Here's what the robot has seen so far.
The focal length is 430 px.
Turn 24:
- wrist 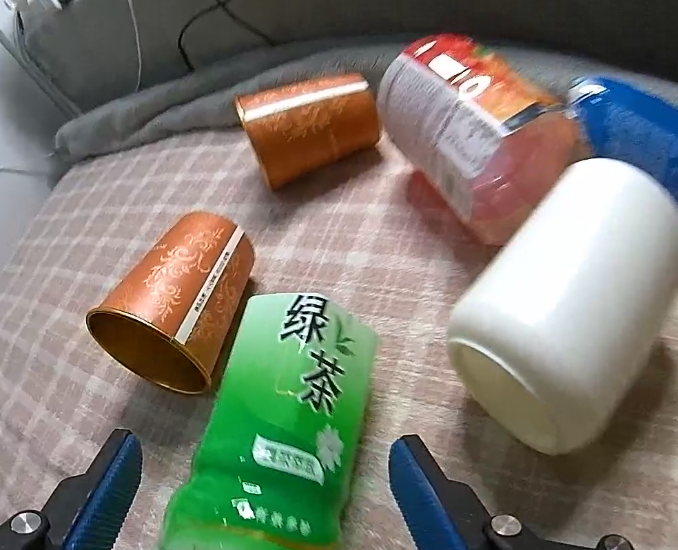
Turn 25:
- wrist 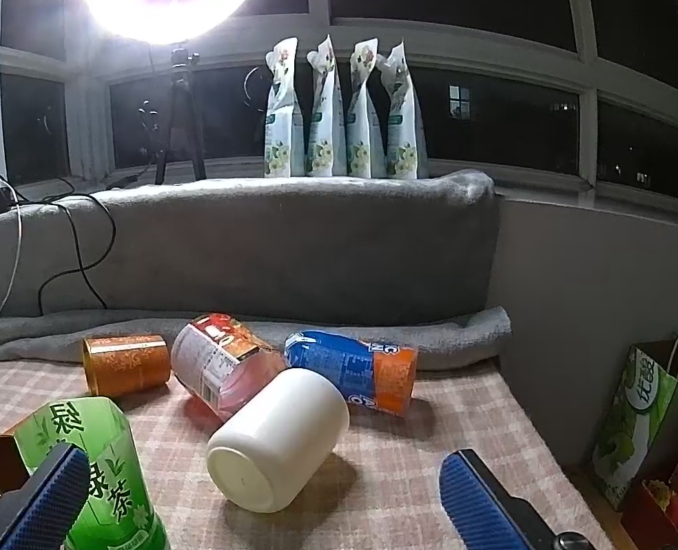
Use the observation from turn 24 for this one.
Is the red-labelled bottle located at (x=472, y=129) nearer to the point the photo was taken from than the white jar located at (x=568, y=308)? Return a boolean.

False

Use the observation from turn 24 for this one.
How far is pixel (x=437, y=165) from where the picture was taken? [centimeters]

19.3 cm.

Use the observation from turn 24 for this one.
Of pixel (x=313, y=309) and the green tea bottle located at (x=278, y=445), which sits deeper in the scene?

Pixel (x=313, y=309).

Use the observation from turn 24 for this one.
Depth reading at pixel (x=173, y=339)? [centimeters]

17.1 cm.

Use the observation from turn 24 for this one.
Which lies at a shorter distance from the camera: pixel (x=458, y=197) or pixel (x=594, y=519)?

Pixel (x=594, y=519).

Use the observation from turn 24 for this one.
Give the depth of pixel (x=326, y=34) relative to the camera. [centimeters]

32.2 cm.

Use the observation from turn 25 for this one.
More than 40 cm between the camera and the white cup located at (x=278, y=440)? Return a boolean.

False

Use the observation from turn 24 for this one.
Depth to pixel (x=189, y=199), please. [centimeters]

33.0 cm.

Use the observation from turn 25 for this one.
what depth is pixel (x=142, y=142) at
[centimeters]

117.7 cm.

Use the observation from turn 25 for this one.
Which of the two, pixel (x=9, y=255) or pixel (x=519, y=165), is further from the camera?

Pixel (x=519, y=165).

